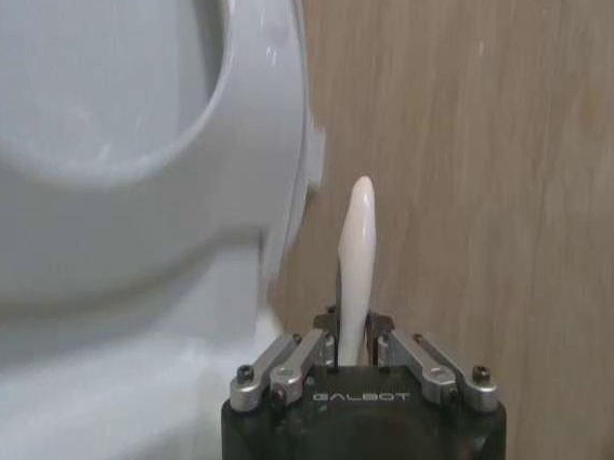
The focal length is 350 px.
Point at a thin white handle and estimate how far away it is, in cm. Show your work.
Location: (358, 237)
Edge pixels: (340, 270), (372, 271)
Size in the image = √((372 − 340)² + (271 − 270)²) = 32 px
True size ≈ 1.9 cm
Depth = focal length × true size / size in the image = 350 × 1.9 / 32 = 20.8 cm
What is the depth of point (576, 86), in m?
0.460
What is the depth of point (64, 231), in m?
0.216
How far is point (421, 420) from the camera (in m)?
0.117
